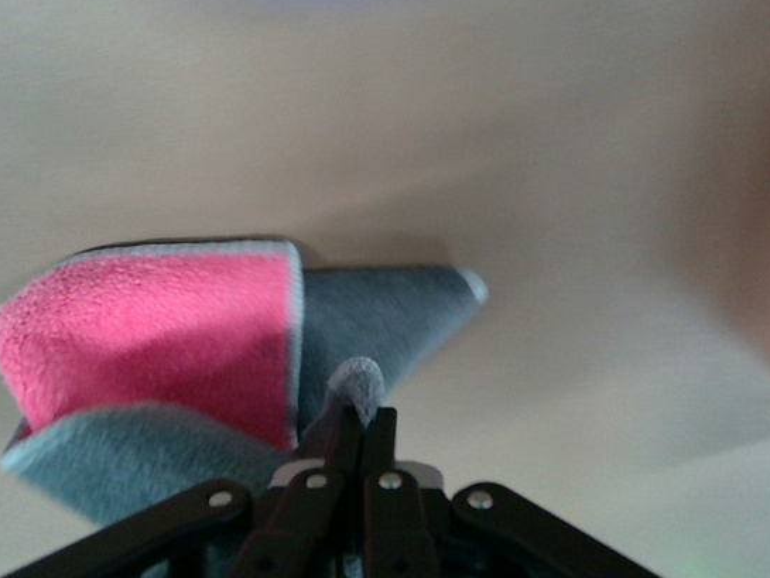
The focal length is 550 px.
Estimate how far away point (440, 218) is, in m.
0.207
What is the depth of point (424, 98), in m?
0.182
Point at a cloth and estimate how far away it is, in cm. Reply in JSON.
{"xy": [161, 337], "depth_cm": 19.2}
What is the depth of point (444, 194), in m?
0.202
